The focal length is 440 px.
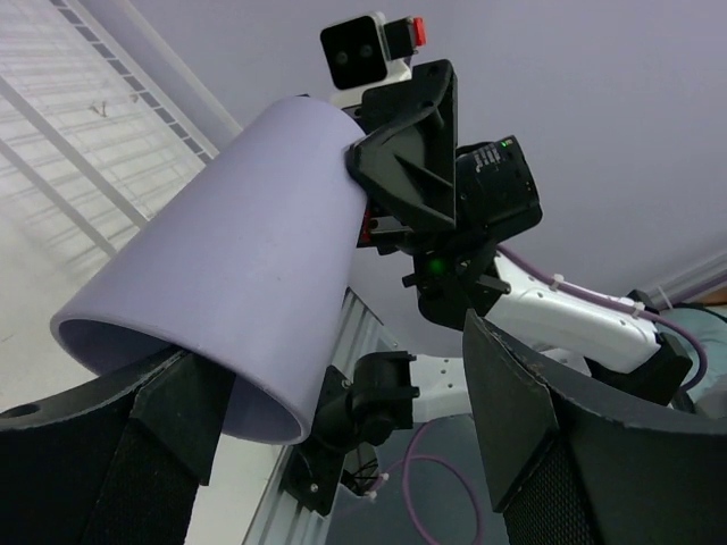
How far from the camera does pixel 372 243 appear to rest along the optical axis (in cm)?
27.3

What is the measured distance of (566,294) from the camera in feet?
1.350

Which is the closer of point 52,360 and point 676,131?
point 52,360

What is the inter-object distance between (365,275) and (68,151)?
1.638 ft

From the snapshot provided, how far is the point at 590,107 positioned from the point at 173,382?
671 mm

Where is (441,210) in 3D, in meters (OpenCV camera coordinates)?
(0.037, -0.035, 0.234)

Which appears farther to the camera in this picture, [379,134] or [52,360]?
[52,360]

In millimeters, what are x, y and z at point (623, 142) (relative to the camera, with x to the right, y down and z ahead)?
(362, -191, 628)

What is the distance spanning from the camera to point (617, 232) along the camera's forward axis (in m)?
0.691

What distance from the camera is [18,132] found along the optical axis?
46.3 centimetres

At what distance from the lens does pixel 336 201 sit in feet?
0.554

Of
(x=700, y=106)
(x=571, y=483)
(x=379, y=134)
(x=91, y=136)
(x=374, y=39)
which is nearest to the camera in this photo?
(x=571, y=483)

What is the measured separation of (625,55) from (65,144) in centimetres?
65.6

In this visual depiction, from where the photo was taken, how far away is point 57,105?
523mm

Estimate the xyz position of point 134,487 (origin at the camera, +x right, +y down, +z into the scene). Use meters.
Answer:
(-0.050, 0.045, 0.094)

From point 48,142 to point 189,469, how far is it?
0.519 m

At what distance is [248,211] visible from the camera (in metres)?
0.142

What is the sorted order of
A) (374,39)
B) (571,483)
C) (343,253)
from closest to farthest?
(571,483), (343,253), (374,39)

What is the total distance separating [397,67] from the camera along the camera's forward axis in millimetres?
303

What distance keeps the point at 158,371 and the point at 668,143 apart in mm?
728

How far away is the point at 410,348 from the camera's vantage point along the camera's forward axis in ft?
2.809

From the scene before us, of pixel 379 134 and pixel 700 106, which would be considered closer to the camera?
pixel 379 134

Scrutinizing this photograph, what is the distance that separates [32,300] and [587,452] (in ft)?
1.504
